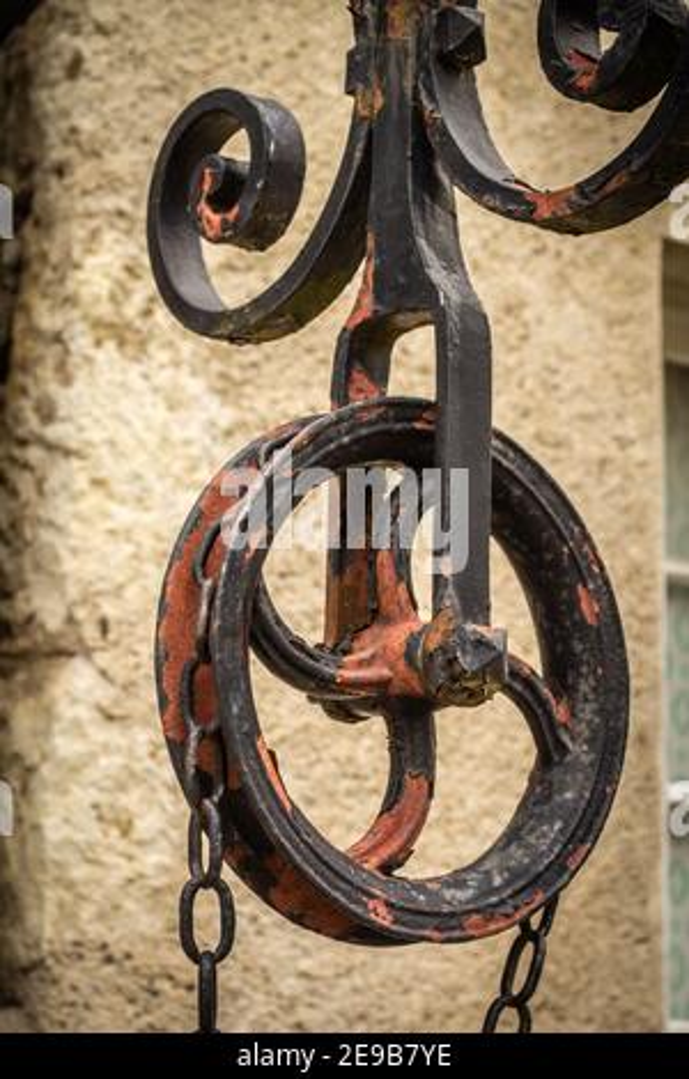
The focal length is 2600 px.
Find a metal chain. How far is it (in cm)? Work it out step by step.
Position in the image: (203, 820)
Endpoints: (207, 536), (207, 1031)
Size in the image = 1031 − 536 = 495 px
True size ≈ 24.0 cm
Distance = focal length × true size ÷ size in the image = 2600 × 24.0 ÷ 495 = 126.1 cm
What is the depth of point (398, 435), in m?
1.327
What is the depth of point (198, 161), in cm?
145.9
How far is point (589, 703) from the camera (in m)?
1.371
